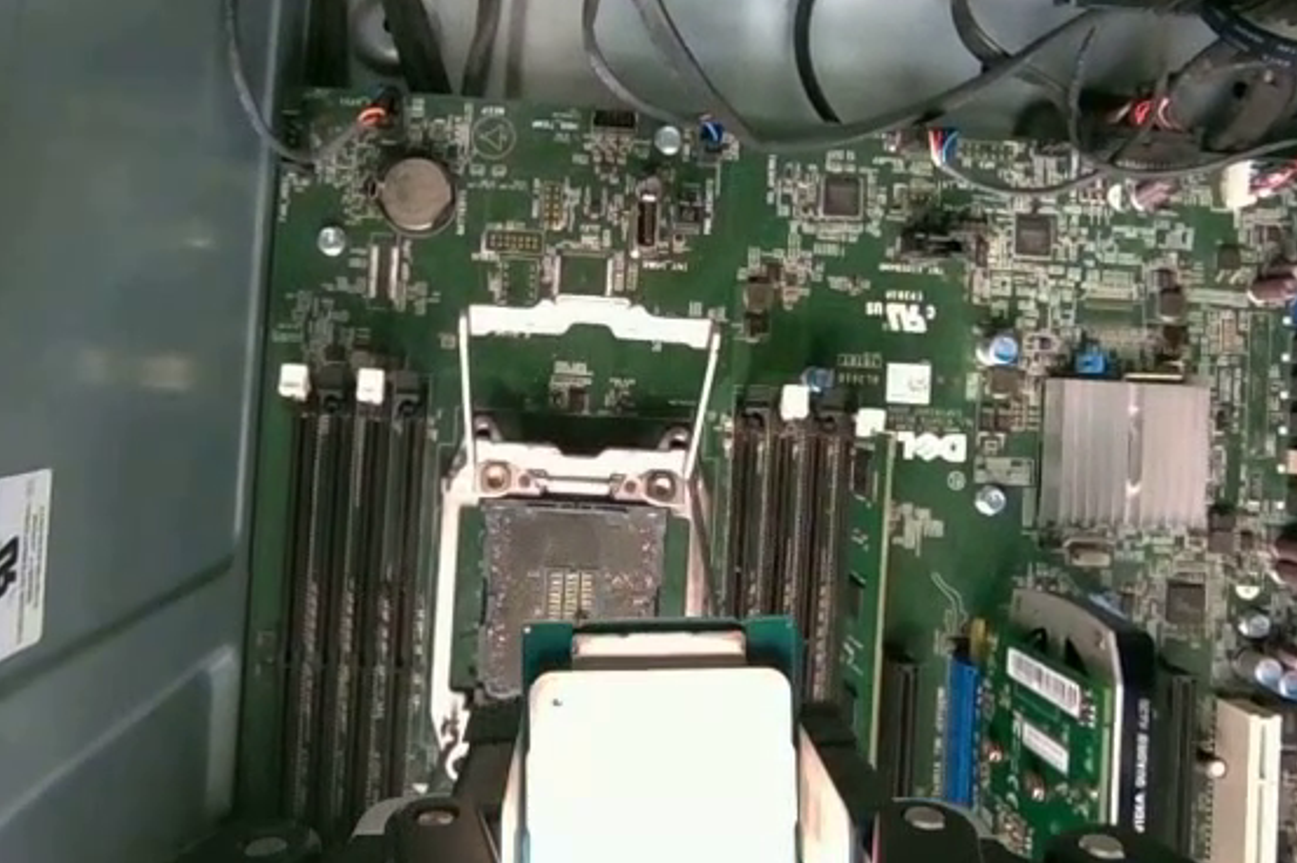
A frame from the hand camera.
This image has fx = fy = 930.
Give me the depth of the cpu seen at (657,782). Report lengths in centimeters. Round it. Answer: 14
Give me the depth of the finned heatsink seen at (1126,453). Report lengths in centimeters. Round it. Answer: 26
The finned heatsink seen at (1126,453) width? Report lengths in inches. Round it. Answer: 2
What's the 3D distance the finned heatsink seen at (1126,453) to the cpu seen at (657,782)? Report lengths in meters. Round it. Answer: 0.19
